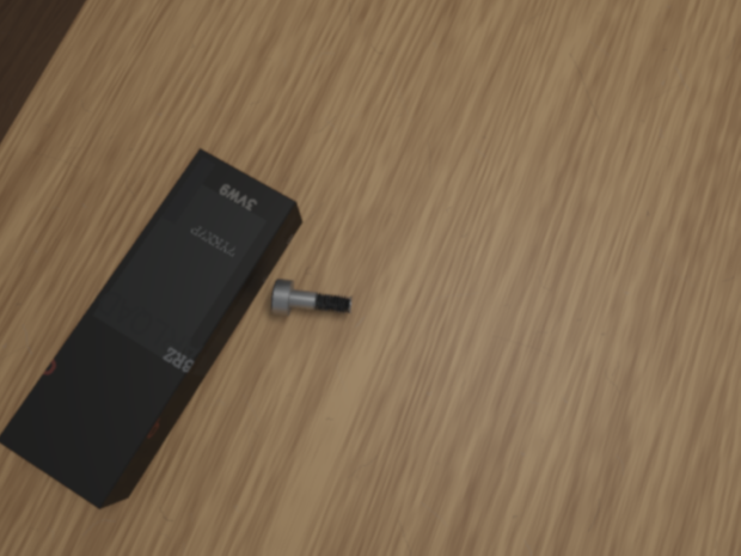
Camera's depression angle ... 77°
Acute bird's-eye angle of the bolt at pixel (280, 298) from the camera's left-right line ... 6°
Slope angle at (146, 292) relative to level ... 0°
